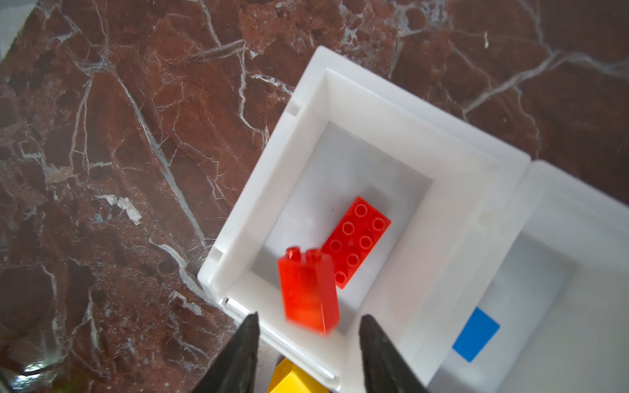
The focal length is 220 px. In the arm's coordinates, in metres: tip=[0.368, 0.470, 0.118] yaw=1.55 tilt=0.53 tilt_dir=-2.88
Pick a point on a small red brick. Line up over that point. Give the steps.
Small red brick: pixel (308, 292)
Spot straight below the gripper: (313, 294)
Gap right in the image: about -0.003 m
Gap up in the image: about 0.000 m
Image right, in the arm's axes = (cos(yaw), sin(yaw)) = (cos(1.55), sin(1.55)) = (0.021, 1.000)
Image up, in the arm's axes = (-sin(yaw), cos(yaw)) = (-1.000, 0.021)
Move = gap right * image right + gap up * image up = -0.003 * (0.021, 1.000) + 0.000 * (-1.000, 0.021) = (0.000, -0.003) m
Goal = tip + move = (0.368, 0.470) + (0.000, -0.003) = (0.368, 0.467) m
Distance to move = sqrt(0.000^2 + (-0.003)^2) = 0.003 m
Lined up already (within 0.02 m)? 0.003 < 0.02, so yes
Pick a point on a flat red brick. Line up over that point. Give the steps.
Flat red brick: pixel (357, 238)
Spot straight below the gripper: (313, 294)
Gap right in the image: about 0.029 m
Gap up in the image: about 0.024 m
Image right, in the arm's axes = (cos(yaw), sin(yaw)) = (cos(1.55), sin(1.55)) = (0.021, 1.000)
Image up, in the arm's axes = (-sin(yaw), cos(yaw)) = (-1.000, 0.021)
Move = gap right * image right + gap up * image up = 0.029 * (0.021, 1.000) + 0.024 * (-1.000, 0.021) = (-0.023, 0.030) m
Goal = tip + move = (0.368, 0.470) + (-0.023, 0.030) = (0.345, 0.500) m
Distance to move = sqrt((-0.023)^2 + 0.030^2) = 0.038 m
Lined up already (within 0.02 m)? 0.038 >= 0.02, so no
